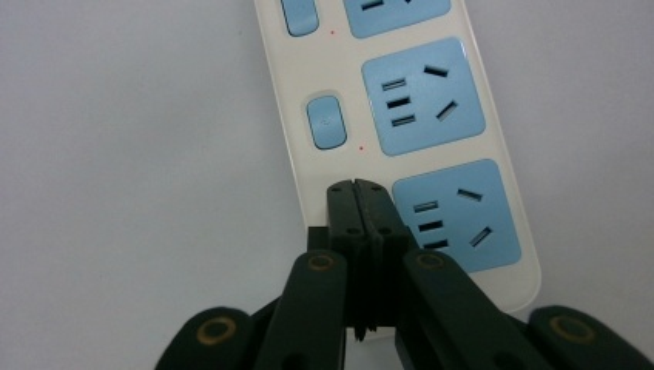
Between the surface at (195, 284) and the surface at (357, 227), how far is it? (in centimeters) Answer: 10.4 centimeters
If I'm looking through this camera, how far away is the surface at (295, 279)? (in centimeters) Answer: 6.5 centimeters
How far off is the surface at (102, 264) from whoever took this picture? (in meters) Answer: 0.157 meters
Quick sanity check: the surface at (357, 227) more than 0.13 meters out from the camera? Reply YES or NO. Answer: NO
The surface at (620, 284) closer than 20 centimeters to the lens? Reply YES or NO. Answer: YES
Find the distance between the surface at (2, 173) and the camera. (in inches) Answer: 6.6 inches
